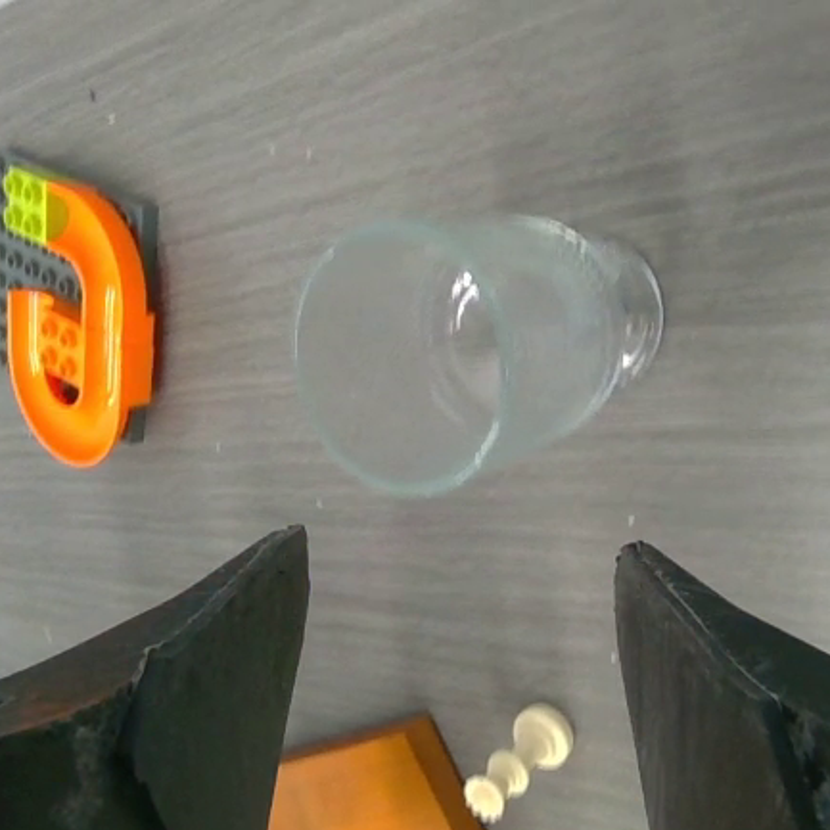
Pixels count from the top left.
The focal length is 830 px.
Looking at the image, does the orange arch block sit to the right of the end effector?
No.
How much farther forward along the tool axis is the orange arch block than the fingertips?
About 0.228 m along the axis.
